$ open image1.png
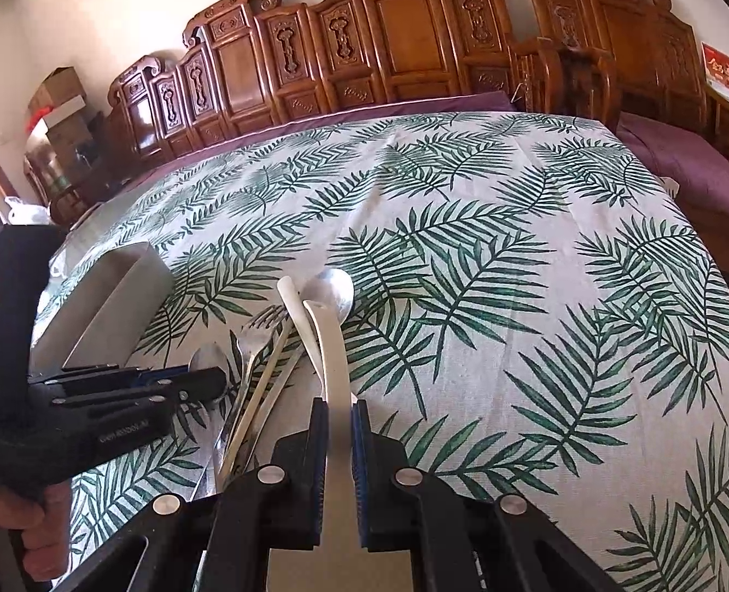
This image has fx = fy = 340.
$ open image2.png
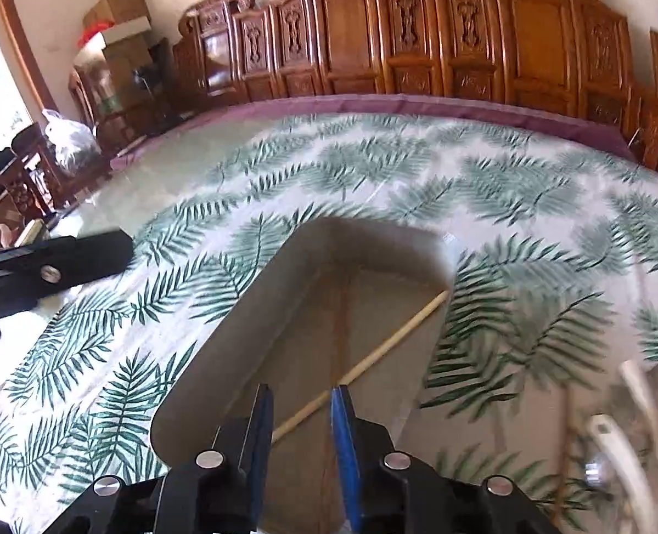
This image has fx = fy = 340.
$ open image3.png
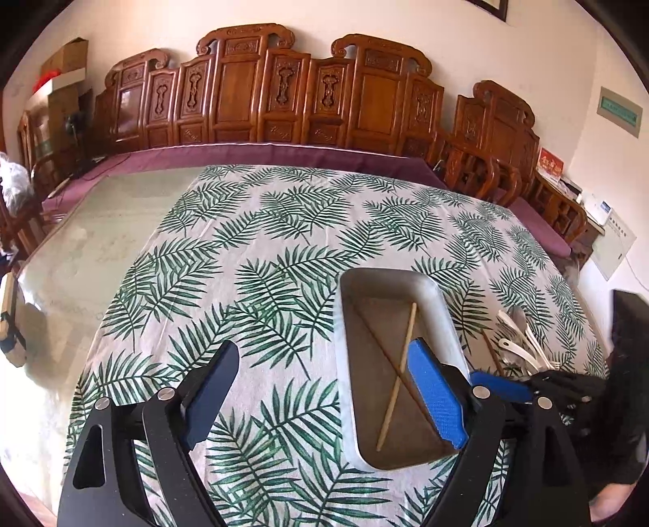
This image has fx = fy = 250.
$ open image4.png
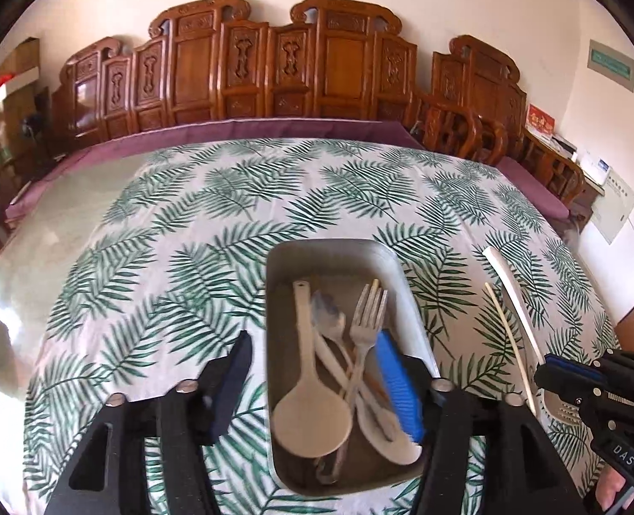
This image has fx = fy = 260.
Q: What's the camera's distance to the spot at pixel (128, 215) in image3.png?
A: Close to 15.3 inches.
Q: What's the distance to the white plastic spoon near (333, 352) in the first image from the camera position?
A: It's 5.4 inches away.
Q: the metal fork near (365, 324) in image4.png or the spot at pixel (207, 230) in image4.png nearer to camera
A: It looks like the metal fork near (365, 324) in image4.png is nearer.
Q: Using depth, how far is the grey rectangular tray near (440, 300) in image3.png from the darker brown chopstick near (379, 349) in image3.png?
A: Roughly 3.5 inches.
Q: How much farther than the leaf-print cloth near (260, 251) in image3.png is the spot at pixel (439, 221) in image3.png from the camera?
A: Around 5.5 inches deeper.
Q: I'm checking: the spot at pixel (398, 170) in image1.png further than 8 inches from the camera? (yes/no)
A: yes
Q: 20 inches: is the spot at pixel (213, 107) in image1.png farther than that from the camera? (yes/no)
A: yes
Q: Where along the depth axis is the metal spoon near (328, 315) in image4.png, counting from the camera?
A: 8.7 inches, roughly.
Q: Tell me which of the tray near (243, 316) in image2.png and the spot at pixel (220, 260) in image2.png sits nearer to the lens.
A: The tray near (243, 316) in image2.png is closest.
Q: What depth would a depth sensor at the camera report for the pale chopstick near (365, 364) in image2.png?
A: About 8.6 inches.
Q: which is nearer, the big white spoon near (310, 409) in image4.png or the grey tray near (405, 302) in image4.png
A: I'd say the big white spoon.
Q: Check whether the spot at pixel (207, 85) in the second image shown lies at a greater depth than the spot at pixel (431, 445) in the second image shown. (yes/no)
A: yes
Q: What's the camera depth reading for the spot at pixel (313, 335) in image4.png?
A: It's roughly 8.0 inches from the lens.
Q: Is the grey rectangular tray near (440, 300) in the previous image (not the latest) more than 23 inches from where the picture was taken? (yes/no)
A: no
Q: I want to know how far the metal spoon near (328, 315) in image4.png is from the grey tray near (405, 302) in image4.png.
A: 2.7 inches
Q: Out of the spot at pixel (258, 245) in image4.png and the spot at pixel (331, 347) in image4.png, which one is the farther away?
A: The spot at pixel (258, 245) in image4.png is deeper.
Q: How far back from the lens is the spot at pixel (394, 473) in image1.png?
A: Maybe 2.9 inches.
